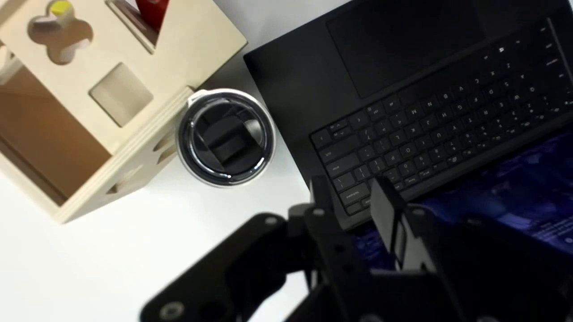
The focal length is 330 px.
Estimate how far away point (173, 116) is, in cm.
23.3
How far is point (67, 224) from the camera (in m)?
0.376
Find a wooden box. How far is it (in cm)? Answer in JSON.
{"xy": [94, 94], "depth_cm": 23.8}
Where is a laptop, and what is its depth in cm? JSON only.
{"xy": [412, 86], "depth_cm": 36.0}
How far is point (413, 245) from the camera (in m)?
0.114
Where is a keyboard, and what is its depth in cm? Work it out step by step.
Pixel: (500, 92)
Edges: (427, 77), (467, 159)
Size in pixels = √((467 − 427)² + (159 − 77)²) = 91 px
Physical size ≈ 10.3 cm
Depth = focal length × physical size ÷ size in pixels = 330 × 10.3 ÷ 91 = 37.4 cm
